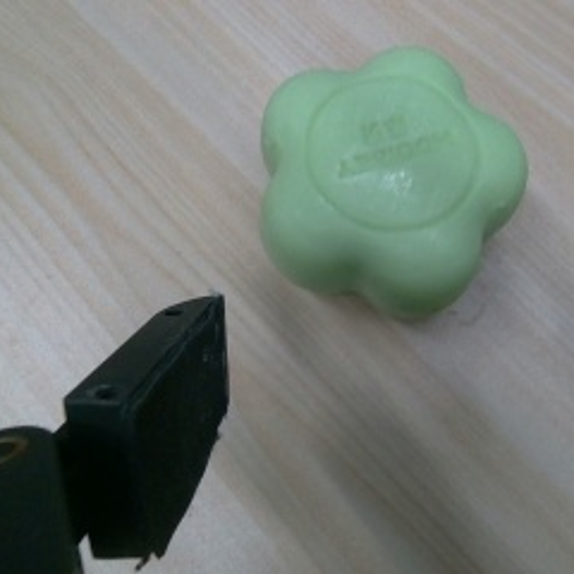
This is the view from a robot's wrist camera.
How wide should I open the fingers to get around the green flower-shaped soap (cm)? A rough figure will do. Return JSON. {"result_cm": 6}
What's the distance from my viewpoint to the green flower-shaped soap (cm)? A rough figure will do. Return JSON. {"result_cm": 11}
